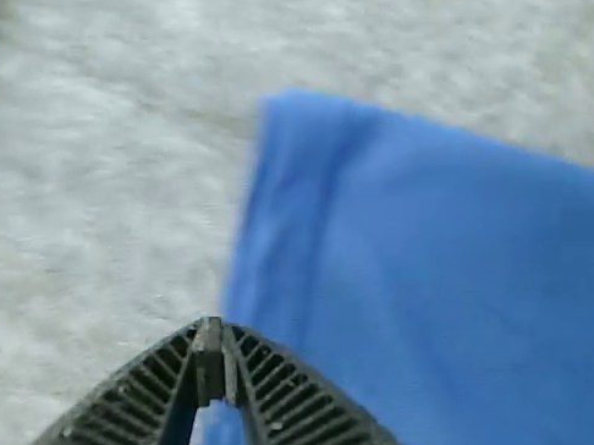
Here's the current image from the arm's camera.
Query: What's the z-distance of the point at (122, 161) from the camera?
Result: Close to 16.8cm.
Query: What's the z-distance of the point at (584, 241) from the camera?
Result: Close to 17.8cm.
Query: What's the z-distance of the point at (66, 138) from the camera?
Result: Close to 16.7cm.
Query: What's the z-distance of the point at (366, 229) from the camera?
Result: Close to 17.3cm.
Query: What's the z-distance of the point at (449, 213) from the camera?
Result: Close to 17.5cm.
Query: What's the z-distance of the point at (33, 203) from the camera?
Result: Close to 16.6cm.
